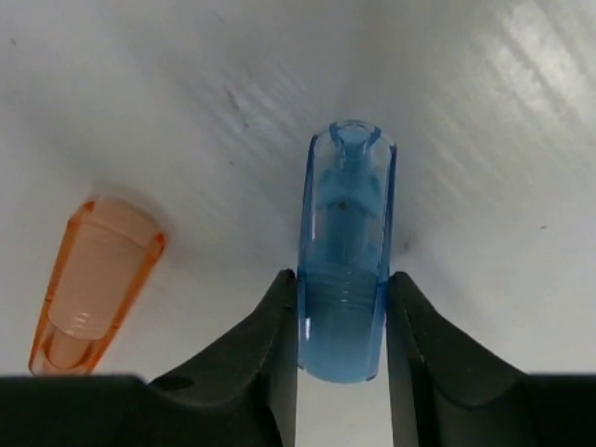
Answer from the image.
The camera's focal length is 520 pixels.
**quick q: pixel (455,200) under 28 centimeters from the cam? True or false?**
True

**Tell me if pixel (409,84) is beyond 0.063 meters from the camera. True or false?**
True

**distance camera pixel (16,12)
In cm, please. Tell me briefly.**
The depth of pixel (16,12) is 13.5 centimeters.

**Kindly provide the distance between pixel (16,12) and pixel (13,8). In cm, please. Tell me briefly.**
As the crow flies, pixel (16,12) to pixel (13,8) is 0.1 centimeters.

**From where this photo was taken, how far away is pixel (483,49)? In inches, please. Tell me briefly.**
Pixel (483,49) lies at roughly 4.7 inches from the camera.

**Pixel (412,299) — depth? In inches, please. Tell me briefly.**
The distance between the lens and pixel (412,299) is 4.6 inches.

